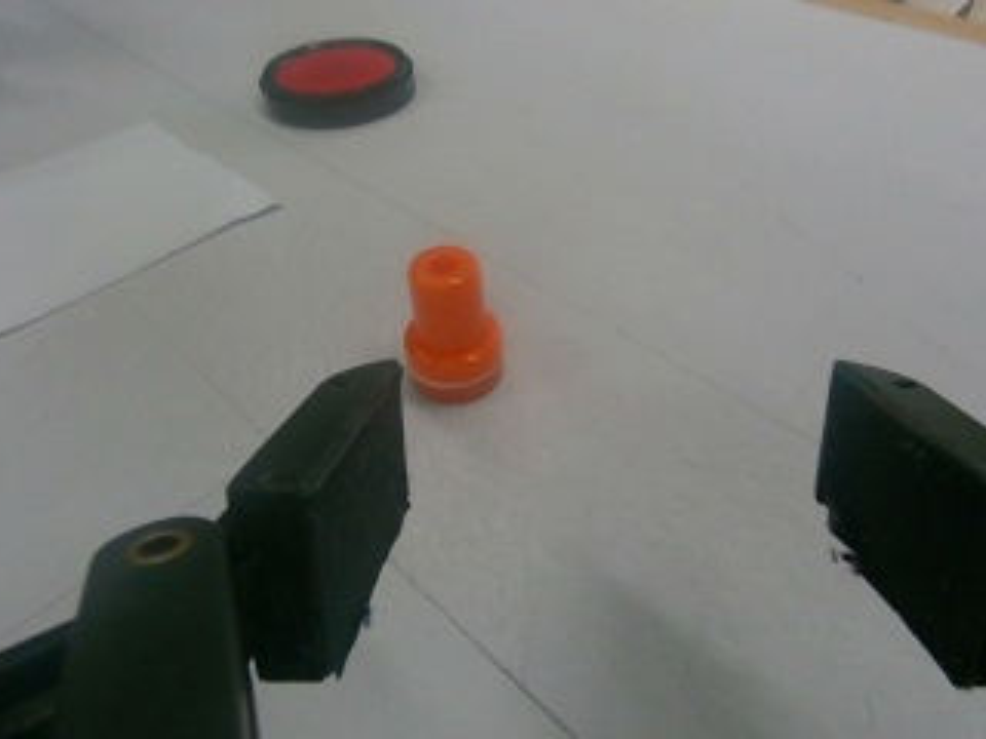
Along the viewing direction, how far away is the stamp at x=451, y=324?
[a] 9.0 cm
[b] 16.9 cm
[b] 16.9 cm
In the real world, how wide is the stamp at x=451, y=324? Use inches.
1.0 in
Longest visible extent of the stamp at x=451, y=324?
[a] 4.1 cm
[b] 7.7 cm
[a] 4.1 cm
